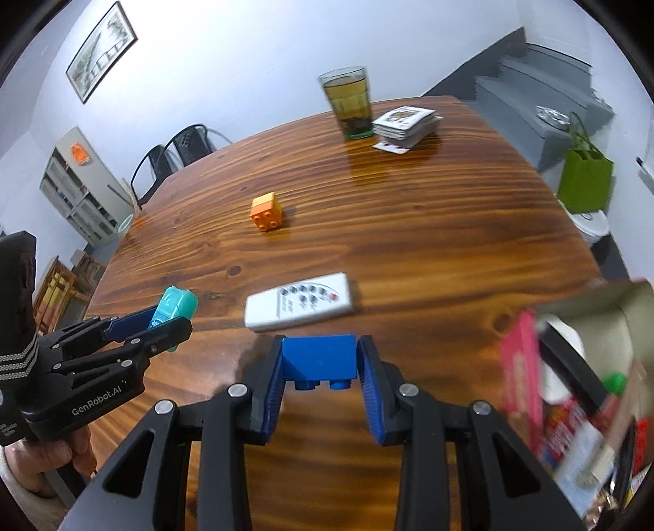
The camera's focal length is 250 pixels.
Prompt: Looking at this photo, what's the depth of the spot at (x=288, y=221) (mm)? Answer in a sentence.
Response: It's roughly 325 millimeters from the lens.

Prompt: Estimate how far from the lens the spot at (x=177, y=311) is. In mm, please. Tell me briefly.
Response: About 164 millimeters.

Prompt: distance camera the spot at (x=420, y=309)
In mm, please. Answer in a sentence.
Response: The depth is 201 millimeters.

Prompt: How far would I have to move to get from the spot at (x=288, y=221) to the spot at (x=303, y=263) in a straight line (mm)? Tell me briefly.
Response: Around 83 millimeters, point to point.

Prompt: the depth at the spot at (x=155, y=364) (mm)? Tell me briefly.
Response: 257 millimeters, roughly.

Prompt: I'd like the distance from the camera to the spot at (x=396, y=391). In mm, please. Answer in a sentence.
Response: The camera is 72 millimeters from the spot at (x=396, y=391).

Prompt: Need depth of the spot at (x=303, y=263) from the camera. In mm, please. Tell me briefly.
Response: About 272 millimeters from the camera.

